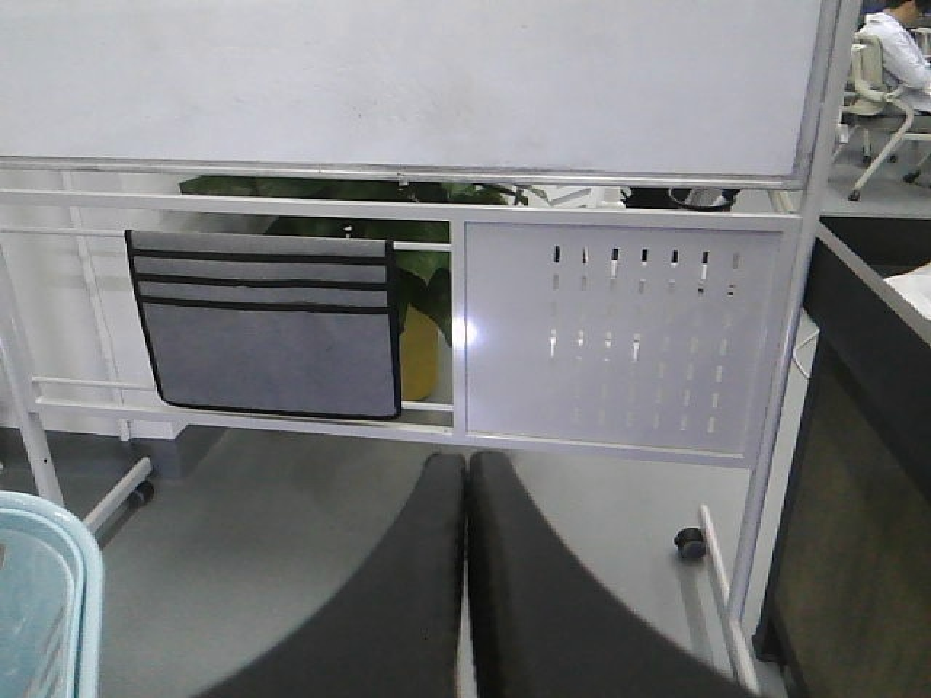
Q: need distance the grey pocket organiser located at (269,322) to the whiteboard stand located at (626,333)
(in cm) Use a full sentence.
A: A string stretched from the grey pocket organiser located at (269,322) to the whiteboard stand located at (626,333) would measure 52.5 centimeters.
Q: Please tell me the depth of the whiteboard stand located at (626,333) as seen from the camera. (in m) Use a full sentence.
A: The estimated depth of the whiteboard stand located at (626,333) from the camera is 1.021 meters.
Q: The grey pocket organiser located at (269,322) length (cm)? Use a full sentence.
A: At its longest, the grey pocket organiser located at (269,322) measures roughly 41.7 centimeters.
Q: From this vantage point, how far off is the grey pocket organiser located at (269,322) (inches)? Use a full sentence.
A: The z-distance from the camera to the grey pocket organiser located at (269,322) is 42.5 inches.
